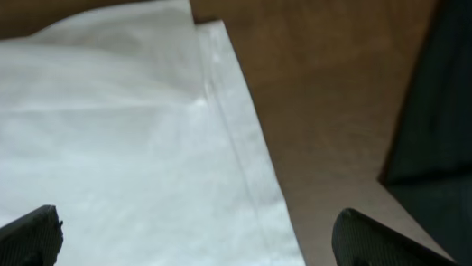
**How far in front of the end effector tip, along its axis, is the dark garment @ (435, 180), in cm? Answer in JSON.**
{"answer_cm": 7.4}

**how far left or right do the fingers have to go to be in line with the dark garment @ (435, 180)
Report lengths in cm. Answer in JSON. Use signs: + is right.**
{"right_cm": 14.6}

